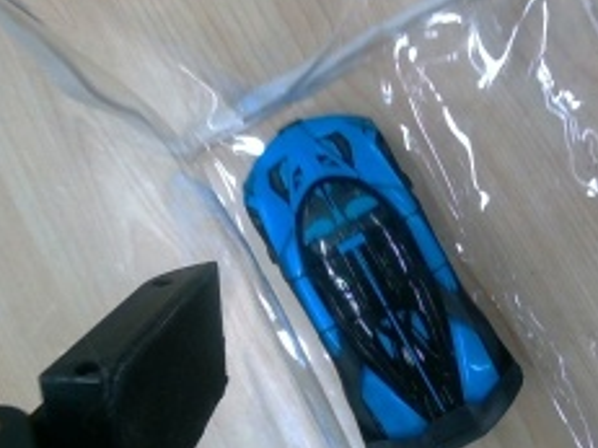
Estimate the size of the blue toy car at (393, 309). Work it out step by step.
Actual size ≈ 14.9 cm
Opposite edges: (298, 123), (462, 443)
Size in the image = √((462 - 298)² + (443 - 123)²) = 360 px
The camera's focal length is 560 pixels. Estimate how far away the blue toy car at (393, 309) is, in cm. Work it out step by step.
Distance = focal length · actual size / size in the image = 560 · 14.9 / 360 = 23.2 cm
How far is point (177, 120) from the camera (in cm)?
26.5
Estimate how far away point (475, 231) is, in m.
0.255
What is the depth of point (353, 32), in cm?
26.2
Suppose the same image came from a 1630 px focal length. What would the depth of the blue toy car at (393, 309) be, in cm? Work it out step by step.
Distance = focal length · actual size / size in the image = 1630 · 14.9 / 360 = 67.5 cm
